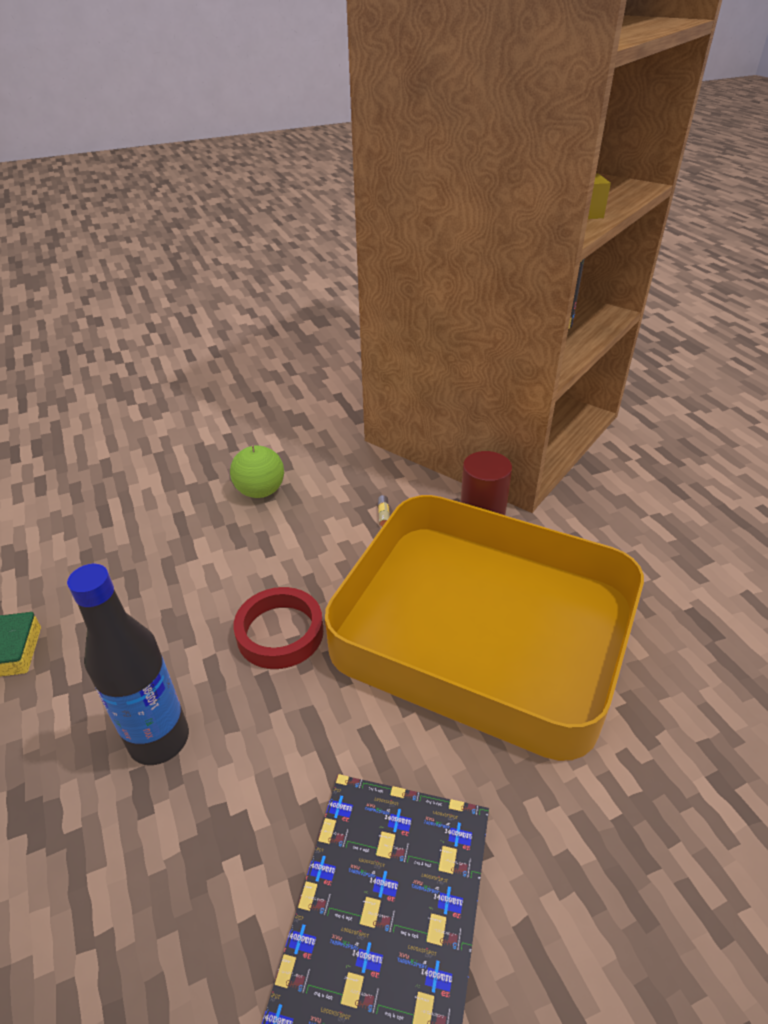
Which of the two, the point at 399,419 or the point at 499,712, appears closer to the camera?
the point at 499,712

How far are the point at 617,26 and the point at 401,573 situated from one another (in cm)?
57.6

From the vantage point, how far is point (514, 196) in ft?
2.270

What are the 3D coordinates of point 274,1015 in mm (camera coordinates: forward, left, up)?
(491, 80, -366)

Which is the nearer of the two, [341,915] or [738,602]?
[341,915]

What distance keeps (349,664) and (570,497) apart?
417 mm

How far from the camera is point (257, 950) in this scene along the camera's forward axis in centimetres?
53.2

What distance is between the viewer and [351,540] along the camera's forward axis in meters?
0.881

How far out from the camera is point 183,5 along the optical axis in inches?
89.22

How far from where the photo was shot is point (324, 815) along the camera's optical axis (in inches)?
24.06

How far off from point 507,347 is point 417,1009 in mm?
645

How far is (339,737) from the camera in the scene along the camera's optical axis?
2.195 feet

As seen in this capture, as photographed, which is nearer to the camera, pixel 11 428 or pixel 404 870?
pixel 404 870

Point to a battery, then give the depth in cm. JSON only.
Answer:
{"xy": [383, 509], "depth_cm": 90.5}

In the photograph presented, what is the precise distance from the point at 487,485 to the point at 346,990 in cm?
53.4

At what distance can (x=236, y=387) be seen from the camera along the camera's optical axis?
1175 mm

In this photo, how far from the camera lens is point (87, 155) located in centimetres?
236.9

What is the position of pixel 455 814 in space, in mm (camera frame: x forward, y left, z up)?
(599, -63, -268)
